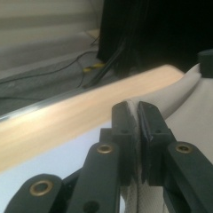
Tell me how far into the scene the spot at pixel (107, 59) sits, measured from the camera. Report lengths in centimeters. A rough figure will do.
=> about 160 centimeters
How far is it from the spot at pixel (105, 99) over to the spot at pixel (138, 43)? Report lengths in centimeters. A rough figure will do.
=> about 108 centimeters
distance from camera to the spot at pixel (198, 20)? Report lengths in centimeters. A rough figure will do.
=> about 103 centimeters
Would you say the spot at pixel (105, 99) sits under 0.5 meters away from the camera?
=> yes
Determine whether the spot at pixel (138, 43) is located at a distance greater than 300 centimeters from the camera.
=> no
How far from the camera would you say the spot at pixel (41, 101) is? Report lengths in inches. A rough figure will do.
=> about 51 inches
